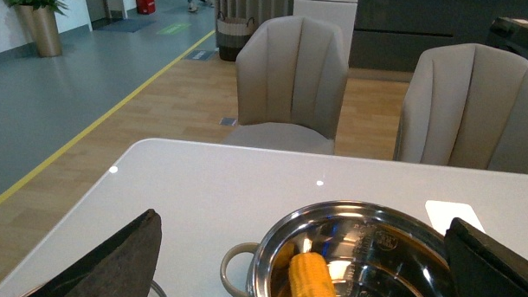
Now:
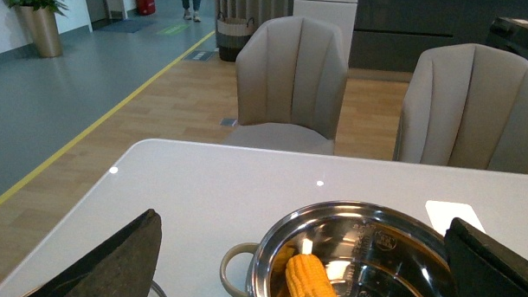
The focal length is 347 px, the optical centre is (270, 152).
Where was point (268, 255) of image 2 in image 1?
[269, 255]
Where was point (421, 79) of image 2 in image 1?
[421, 78]
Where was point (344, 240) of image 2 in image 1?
[345, 240]
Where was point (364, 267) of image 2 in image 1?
[365, 267]
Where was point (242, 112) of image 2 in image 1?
[242, 112]
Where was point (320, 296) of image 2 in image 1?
[318, 296]
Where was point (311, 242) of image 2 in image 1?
[311, 241]
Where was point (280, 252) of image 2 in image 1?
[281, 252]
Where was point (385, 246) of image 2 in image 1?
[386, 246]
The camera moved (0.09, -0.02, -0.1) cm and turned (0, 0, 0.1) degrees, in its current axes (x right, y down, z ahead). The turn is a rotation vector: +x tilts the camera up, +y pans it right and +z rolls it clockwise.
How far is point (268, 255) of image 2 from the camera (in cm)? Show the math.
Same point in image 1: (269, 255)
Lens distortion: small
Corrected for the turn = (269, 255) rotated by (0, 0, -0.1) degrees = (269, 255)
Shift in x = 269 − 268 = 1 px, too small to triangulate
Estimated depth ≈ 37.8 cm
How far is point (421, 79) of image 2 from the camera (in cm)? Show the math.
Same point in image 1: (421, 78)
Lens distortion: small
Corrected for the turn = (421, 78) rotated by (0, 0, -0.1) degrees = (421, 78)
Shift in y = 78 − 79 = -1 px, too small to triangulate
Estimated depth ≈ 103.7 cm
